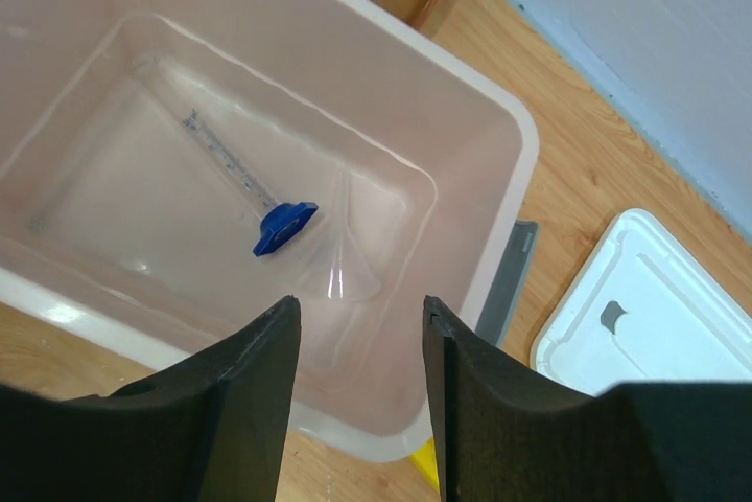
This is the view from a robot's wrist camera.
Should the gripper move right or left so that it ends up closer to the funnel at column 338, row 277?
Left
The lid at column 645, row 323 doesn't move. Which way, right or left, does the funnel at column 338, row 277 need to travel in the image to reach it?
Right
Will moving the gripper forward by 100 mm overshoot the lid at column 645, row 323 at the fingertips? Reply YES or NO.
NO
